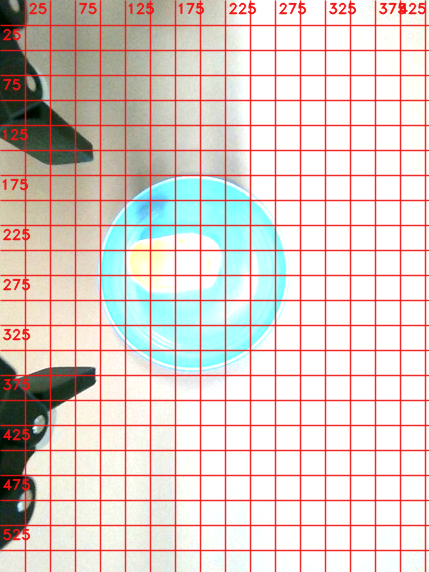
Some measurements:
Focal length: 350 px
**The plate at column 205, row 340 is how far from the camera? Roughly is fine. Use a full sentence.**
Relative to the camera, the plate at column 205, row 340 sits at a depth of 36 centimeters.

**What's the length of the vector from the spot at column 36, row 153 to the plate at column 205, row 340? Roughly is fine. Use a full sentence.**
Between the spot at column 36, row 153 and the plate at column 205, row 340, the distance is 26 centimeters.

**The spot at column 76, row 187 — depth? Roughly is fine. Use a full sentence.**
Measured from the camera, the spot at column 76, row 187 is 40 centimeters away.

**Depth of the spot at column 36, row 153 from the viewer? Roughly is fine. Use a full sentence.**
The z-distance from the camera to the spot at column 36, row 153 is 14 centimeters.

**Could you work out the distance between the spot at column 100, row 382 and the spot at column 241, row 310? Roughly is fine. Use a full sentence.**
Measured point to point, the spot at column 100, row 382 and the spot at column 241, row 310 are 18 centimeters apart.

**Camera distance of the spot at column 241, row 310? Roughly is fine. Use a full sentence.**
The depth at the spot at column 241, row 310 is 36 centimeters.

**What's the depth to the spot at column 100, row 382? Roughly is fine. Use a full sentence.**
The spot at column 100, row 382 appears at a camera distance of 39 centimeters.

